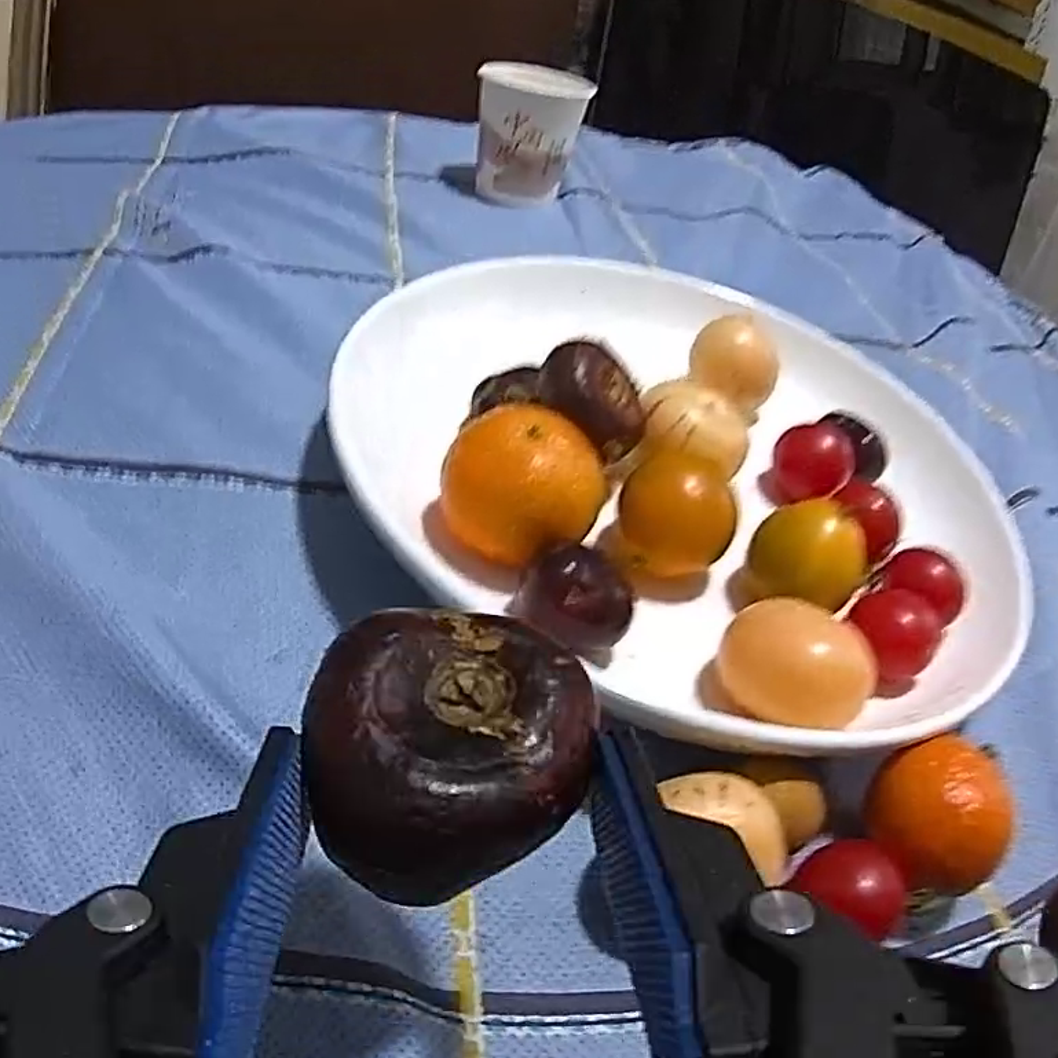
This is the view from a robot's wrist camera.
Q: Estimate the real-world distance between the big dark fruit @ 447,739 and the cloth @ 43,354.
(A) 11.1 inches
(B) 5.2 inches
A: (A) 11.1 inches
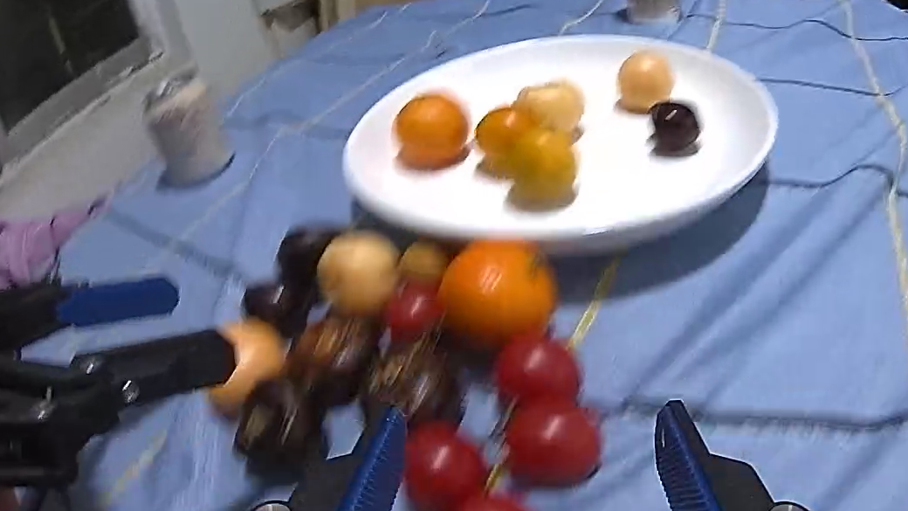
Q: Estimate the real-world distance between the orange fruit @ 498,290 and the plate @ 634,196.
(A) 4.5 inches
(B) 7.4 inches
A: (A) 4.5 inches
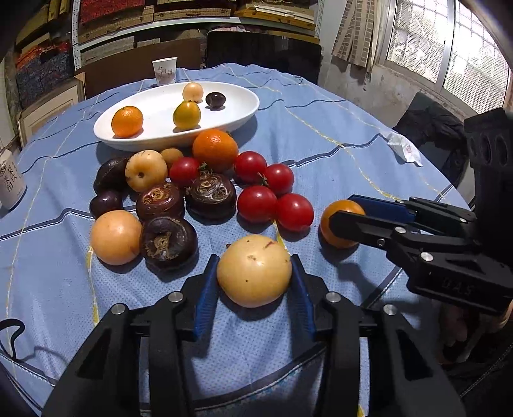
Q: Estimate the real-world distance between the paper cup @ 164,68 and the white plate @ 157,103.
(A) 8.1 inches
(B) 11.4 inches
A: (A) 8.1 inches
